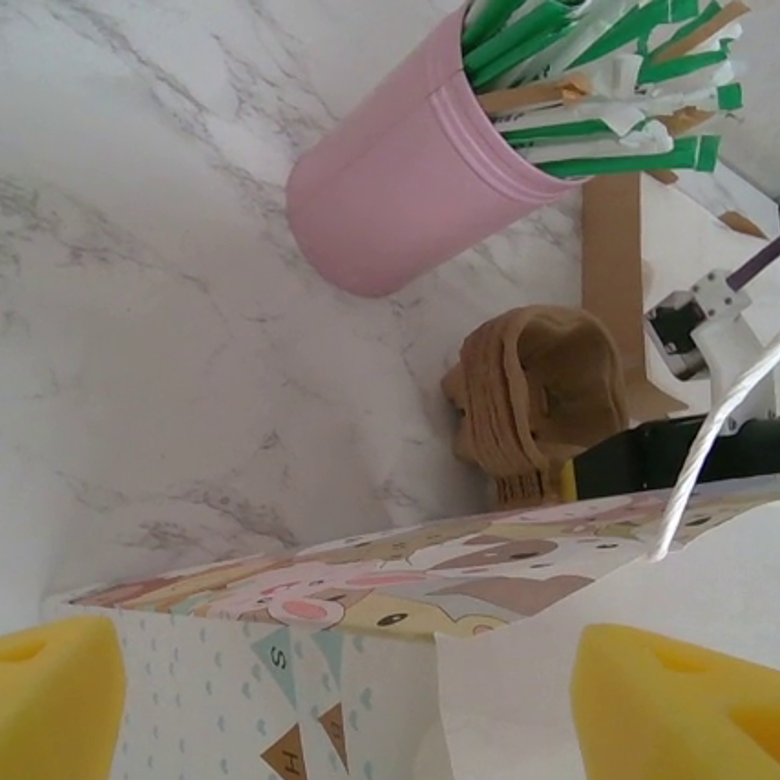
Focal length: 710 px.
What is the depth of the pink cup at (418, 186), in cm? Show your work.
True size: about 9.6 cm
Endpoints: (362, 103), (463, 251)
Size in pixels = sqrt((463 - 362)^2 + (251 - 103)^2) = 179 px
Depth = focal length * true size / size in pixels = 710 * 9.6 / 179 = 38.1 cm
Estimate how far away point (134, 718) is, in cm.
21.5
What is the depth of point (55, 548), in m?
0.329
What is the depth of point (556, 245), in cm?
58.6
